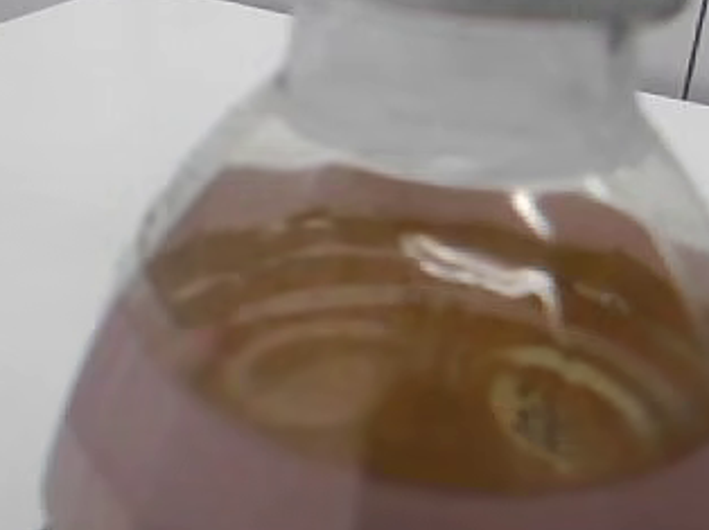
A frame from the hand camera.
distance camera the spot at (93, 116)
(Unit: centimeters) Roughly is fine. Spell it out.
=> Fifty-one centimetres
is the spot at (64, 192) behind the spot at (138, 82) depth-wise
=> No
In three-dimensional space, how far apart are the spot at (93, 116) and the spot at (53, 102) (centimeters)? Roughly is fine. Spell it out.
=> Two centimetres
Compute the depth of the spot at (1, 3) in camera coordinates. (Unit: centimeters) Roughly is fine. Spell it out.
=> Sixty-six centimetres
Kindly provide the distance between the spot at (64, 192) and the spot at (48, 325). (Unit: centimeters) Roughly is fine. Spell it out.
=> Ten centimetres
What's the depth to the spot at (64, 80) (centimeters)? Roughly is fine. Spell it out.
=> Fifty-four centimetres
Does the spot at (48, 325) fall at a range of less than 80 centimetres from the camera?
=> Yes
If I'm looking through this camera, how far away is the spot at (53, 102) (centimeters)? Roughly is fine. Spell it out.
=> Fifty-two centimetres
